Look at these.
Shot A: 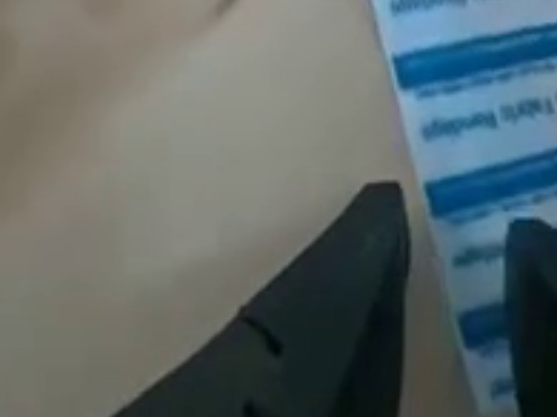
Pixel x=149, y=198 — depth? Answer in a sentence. That's 4.3 in.
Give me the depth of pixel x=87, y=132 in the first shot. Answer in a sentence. I'd estimate 4.3 in.
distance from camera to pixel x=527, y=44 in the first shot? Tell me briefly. Roughly 4.8 in.
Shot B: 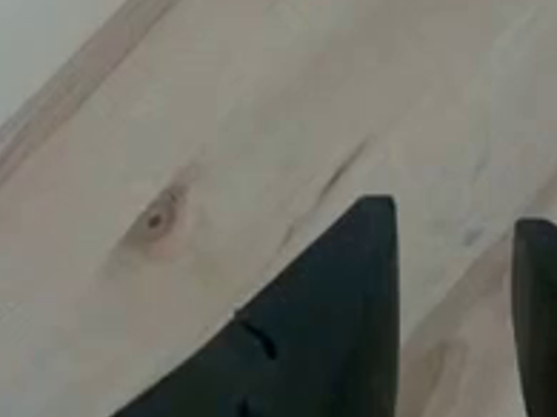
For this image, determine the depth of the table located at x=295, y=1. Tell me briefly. Somewhere near 9.0 in.
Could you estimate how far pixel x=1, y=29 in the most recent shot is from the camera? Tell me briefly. Roughly 9.3 in from the viewpoint.
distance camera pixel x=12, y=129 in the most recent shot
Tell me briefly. About 8.7 in.
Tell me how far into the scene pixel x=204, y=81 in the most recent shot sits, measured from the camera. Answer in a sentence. I'd estimate 8.7 in.
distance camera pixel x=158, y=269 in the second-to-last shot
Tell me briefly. About 4.3 in.
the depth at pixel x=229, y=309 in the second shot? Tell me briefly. 7.7 in, roughly.
